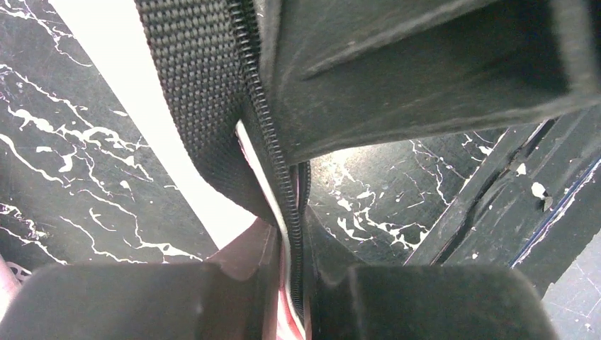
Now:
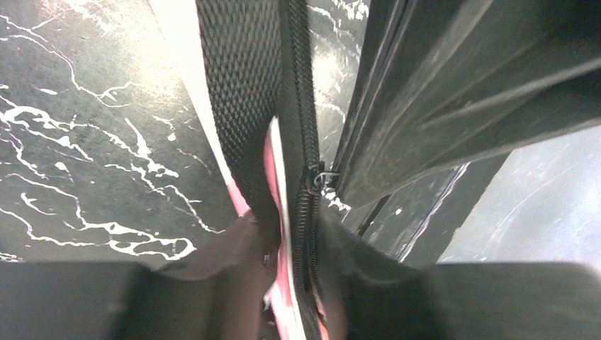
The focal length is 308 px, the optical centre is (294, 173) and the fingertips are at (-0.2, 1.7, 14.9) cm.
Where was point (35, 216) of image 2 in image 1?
[98, 231]
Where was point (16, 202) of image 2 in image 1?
[84, 216]
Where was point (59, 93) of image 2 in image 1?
[128, 115]
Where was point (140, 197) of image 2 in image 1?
[194, 220]
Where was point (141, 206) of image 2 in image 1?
[194, 229]
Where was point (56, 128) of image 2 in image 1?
[123, 148]
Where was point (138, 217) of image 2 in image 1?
[191, 240]
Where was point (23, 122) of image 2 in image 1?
[97, 142]
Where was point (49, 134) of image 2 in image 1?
[118, 153]
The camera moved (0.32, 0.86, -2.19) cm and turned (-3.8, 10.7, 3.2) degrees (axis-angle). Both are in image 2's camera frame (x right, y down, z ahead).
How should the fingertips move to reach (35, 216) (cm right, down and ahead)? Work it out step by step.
Match in image 1: (98, 231)
Lens distortion: small, but the parallax is too slight for a reliable depth
Depth ~ 25.5 cm
Right of the camera ~ -21.8 cm
Down from the camera ~ 3.6 cm
Offset = (right, down, depth) - fingertips = (-21.8, 3.6, 25.5) - (-0.2, 1.7, 14.9) = (-21.6, 1.9, 10.6) cm
Between the fingers? no
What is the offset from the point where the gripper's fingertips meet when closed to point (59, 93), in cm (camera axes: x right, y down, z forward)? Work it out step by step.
Match in image 1: (128, 115)
Lens distortion: small, but the parallax is too slight for a reliable depth
Depth ~ 24.0 cm
Right of the camera ~ -18.6 cm
Down from the camera ~ -6.3 cm
Offset = (right, down, depth) - fingertips = (-18.6, -6.3, 24.0) - (-0.2, 1.7, 14.9) = (-18.4, -8.0, 9.1) cm
Between the fingers? no
